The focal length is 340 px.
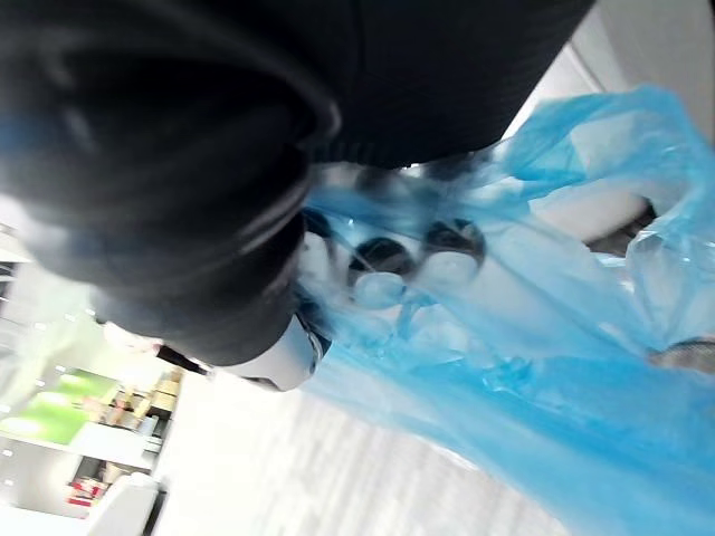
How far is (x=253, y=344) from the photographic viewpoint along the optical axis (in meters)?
0.10

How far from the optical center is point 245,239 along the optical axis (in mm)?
66

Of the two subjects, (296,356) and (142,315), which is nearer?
(142,315)

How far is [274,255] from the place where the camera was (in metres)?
0.08

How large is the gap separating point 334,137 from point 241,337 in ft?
0.18

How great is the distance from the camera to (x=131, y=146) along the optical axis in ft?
0.16

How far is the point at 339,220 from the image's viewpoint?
10.1 centimetres

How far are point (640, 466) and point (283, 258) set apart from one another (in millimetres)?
171

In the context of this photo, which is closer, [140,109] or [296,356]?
[140,109]

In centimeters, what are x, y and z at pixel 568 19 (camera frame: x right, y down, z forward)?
(4.1, -4.9, 6.2)

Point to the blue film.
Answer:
(536,336)

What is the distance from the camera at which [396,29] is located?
0.05 meters

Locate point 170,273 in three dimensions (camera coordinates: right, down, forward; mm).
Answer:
(-33, -1, 63)

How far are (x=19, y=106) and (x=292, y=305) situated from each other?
7.0cm

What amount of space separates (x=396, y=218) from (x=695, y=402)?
139 mm

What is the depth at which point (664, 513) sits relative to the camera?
146 millimetres

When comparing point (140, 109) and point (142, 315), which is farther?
point (142, 315)

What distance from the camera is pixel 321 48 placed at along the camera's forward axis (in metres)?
0.05
